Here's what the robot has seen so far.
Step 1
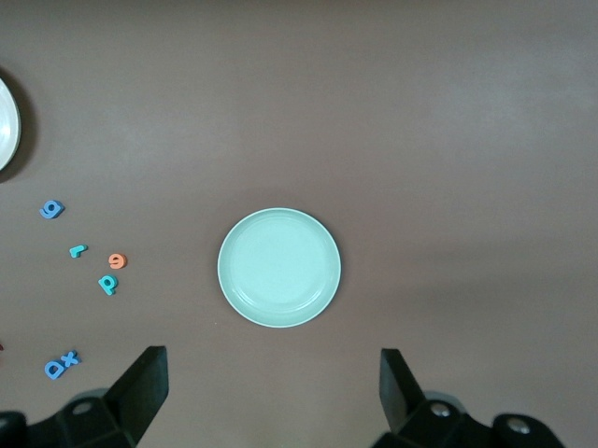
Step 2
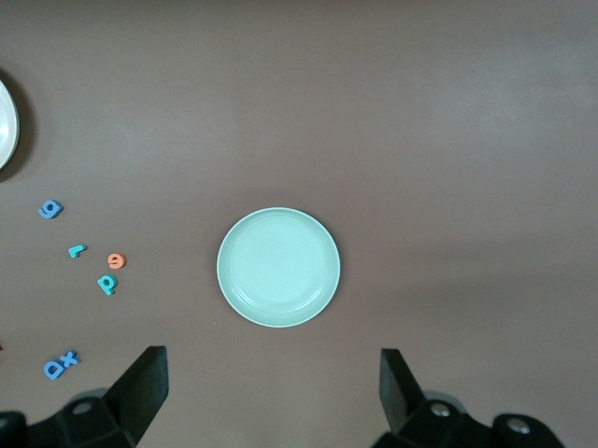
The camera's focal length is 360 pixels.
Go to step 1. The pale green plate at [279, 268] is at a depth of 60.1 centimetres.
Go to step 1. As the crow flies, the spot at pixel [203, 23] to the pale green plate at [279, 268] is 40.6 centimetres.
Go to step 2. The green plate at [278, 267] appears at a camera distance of 60.0 centimetres.
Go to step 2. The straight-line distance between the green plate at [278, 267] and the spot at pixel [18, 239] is 44.3 centimetres.
